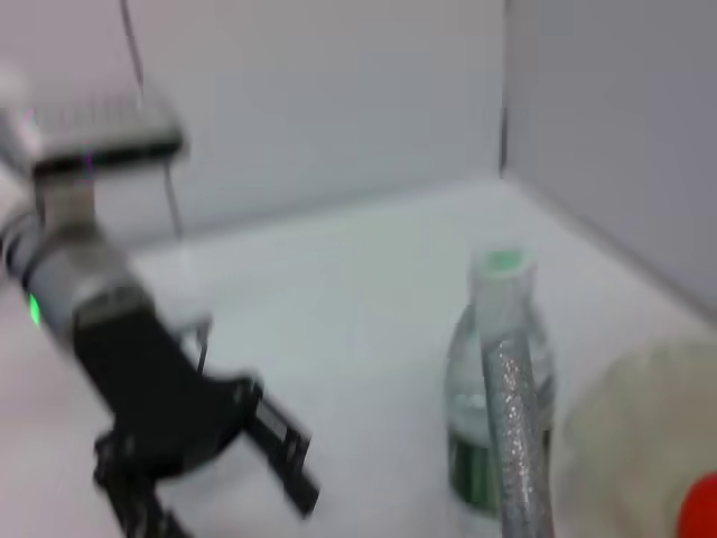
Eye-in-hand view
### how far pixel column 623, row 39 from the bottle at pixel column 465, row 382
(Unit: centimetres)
39.1 centimetres

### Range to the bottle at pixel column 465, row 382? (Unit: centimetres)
35.5 centimetres

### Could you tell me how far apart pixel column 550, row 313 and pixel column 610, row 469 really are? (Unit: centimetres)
20.3 centimetres

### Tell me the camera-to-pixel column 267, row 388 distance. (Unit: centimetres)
53.8 centimetres

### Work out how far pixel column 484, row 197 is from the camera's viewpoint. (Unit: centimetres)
78.7 centimetres

